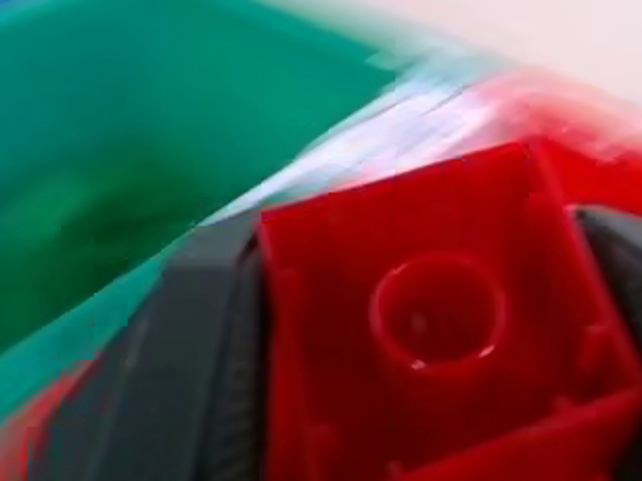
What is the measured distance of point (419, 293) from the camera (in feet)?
0.278

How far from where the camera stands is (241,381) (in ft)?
0.234

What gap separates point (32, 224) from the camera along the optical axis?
247 mm

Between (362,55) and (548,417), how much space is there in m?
0.166

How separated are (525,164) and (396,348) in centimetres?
2.5

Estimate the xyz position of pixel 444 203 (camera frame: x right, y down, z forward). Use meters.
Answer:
(0.013, -0.004, 0.088)

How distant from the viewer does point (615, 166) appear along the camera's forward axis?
18.9cm

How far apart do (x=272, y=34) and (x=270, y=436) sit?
182mm

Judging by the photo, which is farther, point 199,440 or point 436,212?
point 436,212

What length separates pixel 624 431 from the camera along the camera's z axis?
0.236 feet

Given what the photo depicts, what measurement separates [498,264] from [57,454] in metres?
0.048

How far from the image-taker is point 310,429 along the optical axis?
0.073 meters

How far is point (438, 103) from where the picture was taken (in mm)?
203

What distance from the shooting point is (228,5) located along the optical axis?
0.821ft

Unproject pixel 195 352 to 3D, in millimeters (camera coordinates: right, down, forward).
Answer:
(-10, 9, 67)

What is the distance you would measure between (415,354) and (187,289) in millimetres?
26

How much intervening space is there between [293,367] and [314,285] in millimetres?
12

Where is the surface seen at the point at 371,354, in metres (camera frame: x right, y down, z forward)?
(0.005, 0.011, 0.085)

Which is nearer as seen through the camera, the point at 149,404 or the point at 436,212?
the point at 149,404

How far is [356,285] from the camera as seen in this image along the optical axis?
0.287 ft
